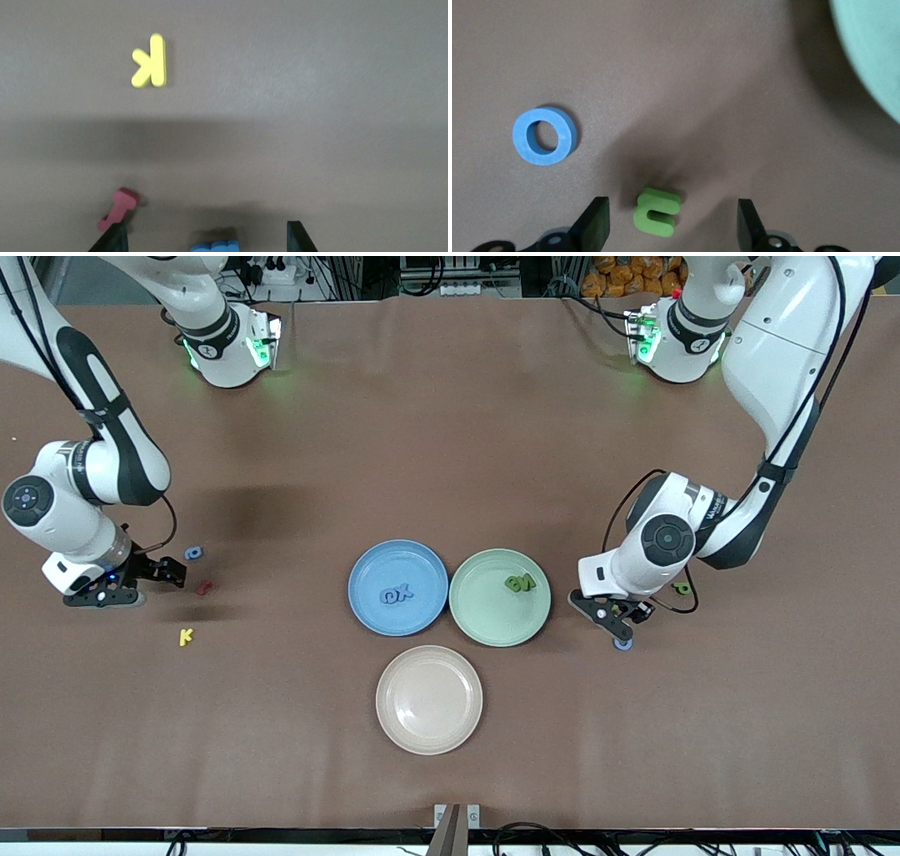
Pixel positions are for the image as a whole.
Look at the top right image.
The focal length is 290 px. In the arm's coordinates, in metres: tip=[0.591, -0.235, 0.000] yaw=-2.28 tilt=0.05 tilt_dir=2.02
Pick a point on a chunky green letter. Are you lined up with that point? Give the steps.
Chunky green letter: at (657, 210)
Spot straight below the gripper: (673, 217)
Gap right in the image ≈ -0.008 m
Gap up in the image ≈ 0.006 m
Image right, in the arm's axes = (cos(yaw), sin(yaw)) = (cos(-2.28), sin(-2.28)) = (-0.651, -0.759)
Image up, in the arm's axes = (-sin(yaw), cos(yaw)) = (0.759, -0.651)
Move = gap right × image right + gap up × image up = -0.008 × (-0.651, -0.759) + 0.006 × (0.759, -0.651) = (0.010, 0.002) m
New position = tip + move = (0.591, -0.235) + (0.010, 0.002) = (0.601, -0.233) m
Distance to move = √(0.010² + 0.002²) = 0.010 m
Lined up (within 0.02 m)? 0.010 < 0.02, so yes
